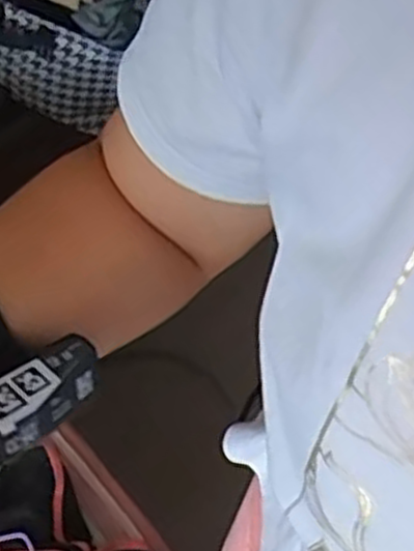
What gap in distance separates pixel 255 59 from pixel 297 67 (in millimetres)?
17

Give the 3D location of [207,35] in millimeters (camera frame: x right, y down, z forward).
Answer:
(0, -85, 295)

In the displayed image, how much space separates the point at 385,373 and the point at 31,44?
35.74 inches

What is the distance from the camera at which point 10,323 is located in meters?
0.363

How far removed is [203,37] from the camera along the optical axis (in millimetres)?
297

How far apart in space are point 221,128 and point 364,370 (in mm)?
117

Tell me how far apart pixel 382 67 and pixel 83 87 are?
904mm

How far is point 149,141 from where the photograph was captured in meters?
0.350

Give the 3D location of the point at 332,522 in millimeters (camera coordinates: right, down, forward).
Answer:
(46, 91, 298)

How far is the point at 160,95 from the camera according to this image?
1.084 feet

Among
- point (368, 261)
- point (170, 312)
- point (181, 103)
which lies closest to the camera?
point (368, 261)

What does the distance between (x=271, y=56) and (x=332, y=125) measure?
31mm

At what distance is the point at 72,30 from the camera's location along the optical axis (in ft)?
3.370

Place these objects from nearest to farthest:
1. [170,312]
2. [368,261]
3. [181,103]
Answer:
[368,261]
[181,103]
[170,312]

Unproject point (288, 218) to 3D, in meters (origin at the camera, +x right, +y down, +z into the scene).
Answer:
(0.031, -0.022, 0.313)

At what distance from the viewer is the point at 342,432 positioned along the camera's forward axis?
278mm

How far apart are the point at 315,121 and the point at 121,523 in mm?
629

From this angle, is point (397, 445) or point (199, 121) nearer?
point (397, 445)

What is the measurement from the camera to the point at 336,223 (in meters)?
0.276

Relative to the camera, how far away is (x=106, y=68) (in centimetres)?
106.0

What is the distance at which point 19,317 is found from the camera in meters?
0.366

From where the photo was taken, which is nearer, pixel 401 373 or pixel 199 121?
pixel 401 373
